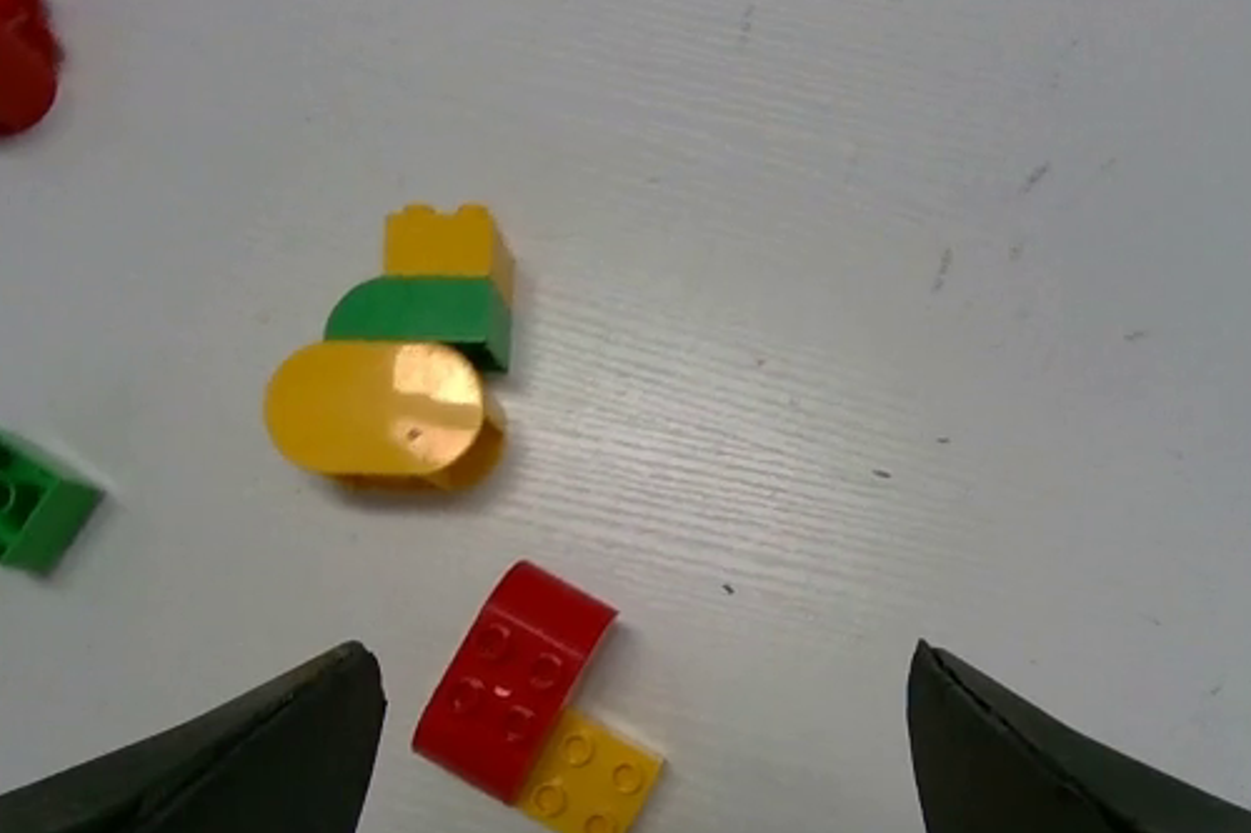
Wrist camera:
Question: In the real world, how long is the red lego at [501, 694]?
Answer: 2.3 inches.

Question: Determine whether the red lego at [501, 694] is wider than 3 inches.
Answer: No.

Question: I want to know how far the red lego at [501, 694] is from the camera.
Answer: 10.2 inches.

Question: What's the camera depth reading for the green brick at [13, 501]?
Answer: 11.2 inches.

